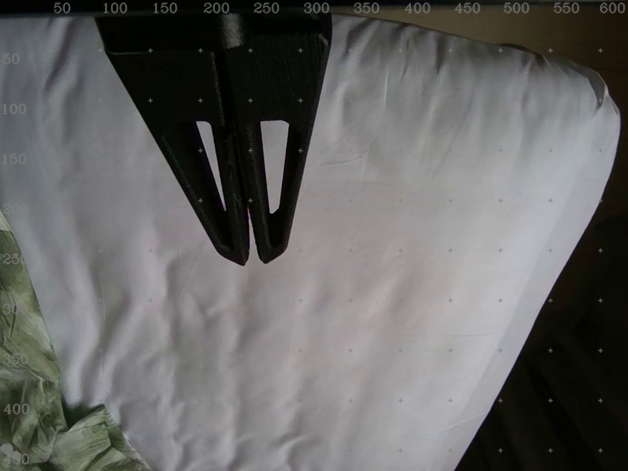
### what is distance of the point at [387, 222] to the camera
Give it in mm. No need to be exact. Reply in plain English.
321 millimeters, roughly.

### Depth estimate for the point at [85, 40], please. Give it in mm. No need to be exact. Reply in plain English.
Roughly 265 millimeters.

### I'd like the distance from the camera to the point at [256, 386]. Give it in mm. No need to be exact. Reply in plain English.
Depth: 438 millimeters.

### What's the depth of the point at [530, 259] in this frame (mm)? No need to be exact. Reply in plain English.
That's 334 millimeters.

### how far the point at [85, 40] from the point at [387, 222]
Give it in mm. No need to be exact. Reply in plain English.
243 millimeters or so.

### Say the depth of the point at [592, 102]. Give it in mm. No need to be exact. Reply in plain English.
Close to 289 millimeters.

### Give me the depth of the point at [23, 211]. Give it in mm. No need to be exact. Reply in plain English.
About 306 millimeters from the camera.

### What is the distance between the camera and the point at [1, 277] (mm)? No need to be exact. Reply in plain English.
It's 312 millimeters away.

